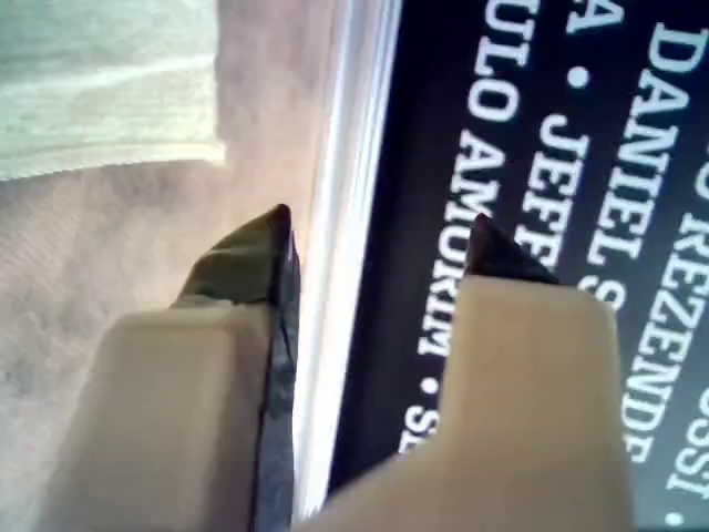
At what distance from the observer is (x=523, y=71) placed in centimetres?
32.2

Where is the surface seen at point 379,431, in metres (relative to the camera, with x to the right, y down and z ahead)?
(0.011, 0.105, 0.416)

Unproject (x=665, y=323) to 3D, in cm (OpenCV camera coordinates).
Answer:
(18.5, 2.0, 34.1)

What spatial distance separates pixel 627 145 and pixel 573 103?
1.55 inches

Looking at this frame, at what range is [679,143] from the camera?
312 millimetres

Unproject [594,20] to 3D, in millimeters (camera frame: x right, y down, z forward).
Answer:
(127, -149, 305)

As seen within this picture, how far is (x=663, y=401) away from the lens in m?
0.355

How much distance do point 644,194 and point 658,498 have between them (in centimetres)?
20.5

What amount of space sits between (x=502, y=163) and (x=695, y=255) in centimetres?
12.5

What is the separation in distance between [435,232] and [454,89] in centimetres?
8.8

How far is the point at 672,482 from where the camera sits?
1.205 ft

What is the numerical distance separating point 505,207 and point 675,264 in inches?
4.14

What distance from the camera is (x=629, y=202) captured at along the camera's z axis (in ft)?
1.074

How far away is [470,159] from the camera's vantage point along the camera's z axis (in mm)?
344

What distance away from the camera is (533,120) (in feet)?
1.077

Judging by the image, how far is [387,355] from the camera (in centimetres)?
39.6

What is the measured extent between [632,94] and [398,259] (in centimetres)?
16.8

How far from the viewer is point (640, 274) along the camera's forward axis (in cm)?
33.7
